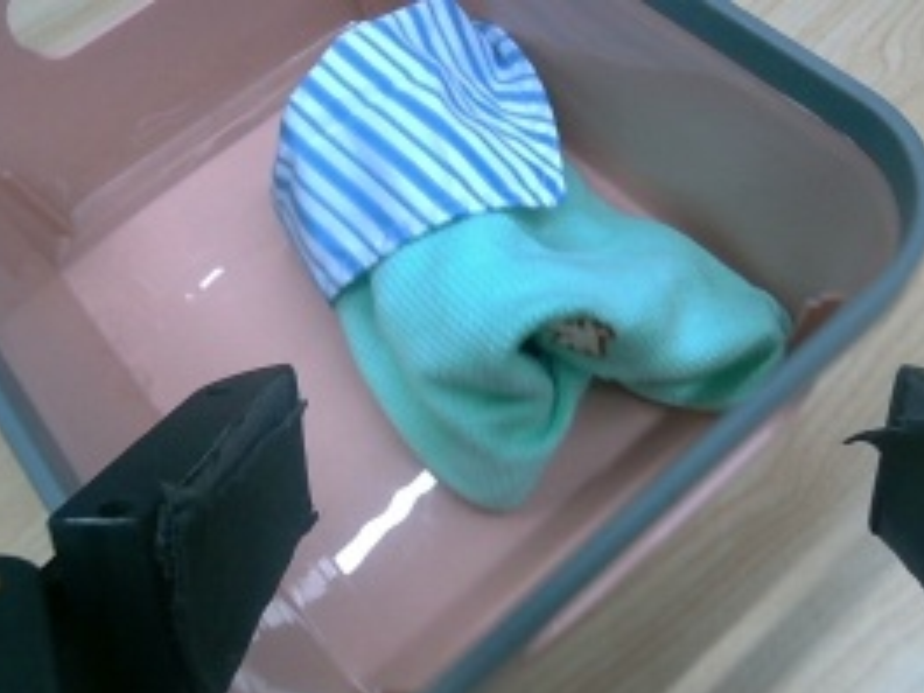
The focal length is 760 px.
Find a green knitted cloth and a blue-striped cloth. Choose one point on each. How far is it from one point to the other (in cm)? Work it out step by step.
Green knitted cloth: pixel (565, 362), depth ≈ 21.2 cm
Blue-striped cloth: pixel (407, 131), depth ≈ 22.4 cm
Offset across the image ≈ 8.3 cm
Depth offset = 22.4 - 21.2 = 1.2 cm
Total distance = sqrt(offset across the image^2 + depth offset^2) = sqrt(8.3^2 + 1.2^2) = 8.4 cm
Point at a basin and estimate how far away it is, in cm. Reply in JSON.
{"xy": [848, 145], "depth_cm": 17.9}
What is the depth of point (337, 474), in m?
0.245
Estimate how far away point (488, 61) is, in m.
0.252
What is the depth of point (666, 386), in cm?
22.0
